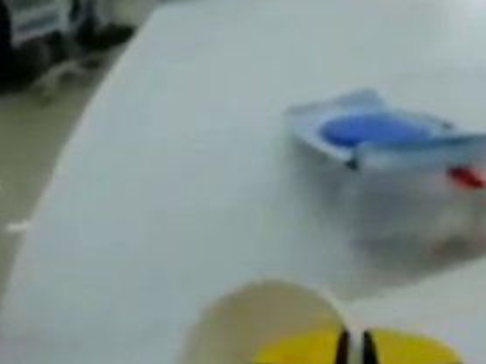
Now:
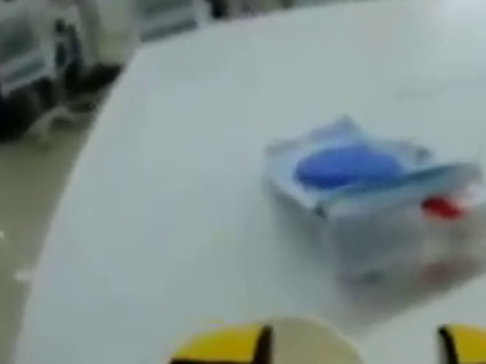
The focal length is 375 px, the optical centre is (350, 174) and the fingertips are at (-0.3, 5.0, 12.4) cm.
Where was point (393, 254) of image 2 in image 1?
[412, 220]
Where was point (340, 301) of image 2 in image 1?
[355, 265]
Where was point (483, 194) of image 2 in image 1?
out of view
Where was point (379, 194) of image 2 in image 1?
[410, 153]
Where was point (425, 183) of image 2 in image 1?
[456, 149]
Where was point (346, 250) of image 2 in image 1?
[367, 210]
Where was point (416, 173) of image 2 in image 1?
[448, 138]
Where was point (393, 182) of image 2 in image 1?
[424, 145]
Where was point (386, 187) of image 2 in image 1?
[417, 148]
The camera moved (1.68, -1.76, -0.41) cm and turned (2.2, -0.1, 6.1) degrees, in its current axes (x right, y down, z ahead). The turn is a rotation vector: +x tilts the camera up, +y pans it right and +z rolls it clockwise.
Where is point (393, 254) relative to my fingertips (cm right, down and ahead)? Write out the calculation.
Same point in image 1: (412, 220)
Lens distortion: small
With the camera's turn undone = (412, 220) rotated by (-2.2, 0.1, -6.1) degrees = (418, 228)
Disparity in y = 228 − 254 = -26 px
Pixels from centre = 228 − 174 = 54 px
Depth = (focal length × move down − pixels from centre × move ahead) ÷ disparity = (375 × (-1.76) − 54 × (-0.41)) ÷ (-26) = (-660 − (-22.14)) ÷ (-26) = -637.86 ÷ (-26) = 24.5 cm
Right of the camera = (x − centre x) × depth ÷ focal length = (393 − 350) × 24.5 ÷ 375 = 2.8 cm
Down from the camera = (y − centre y) × depth ÷ focal length = (254 − 174) × 24.5 ÷ 375 = 5.2 cm
From the fingertips = (right, down, depth) − fingertips = (2.8, 5.2, 24.5) − (-0.3, 5.0, 12.4) = (3.1, 0.2, 12.1) cm
If I closed now, would that point be between the fingertips? no
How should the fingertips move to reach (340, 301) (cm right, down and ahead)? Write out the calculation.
Same point in image 1: (355, 265)
Lens distortion: small
With the camera's turn undone = (355, 265) rotated by (-2.2, 0.1, -6.1) degrees = (366, 279)
Disparity in x = 366 − 340 = 26 px
Pixels from centre = 366 − 350 = 16 px
Depth = (focal length × move right − pixels from centre × move ahead) ÷ disparity = (375 × 1.68 − 16 × (-0.41)) ÷ 26 = (630 − (-6.56)) ÷ 26 = 636.56 ÷ 26 = 24.5 cm
Right of the camera ≈ -0.7 cm
Down from the camera ≈ 8.7 cm
From the fingertips = (right, down, depth) − fingertips = (-0.7, 8.7, 24.5) − (-0.3, 5.0, 12.4) = (-0.4, 3.7, 12.1) cm
If I closed now, would that point be between the fingertips? no
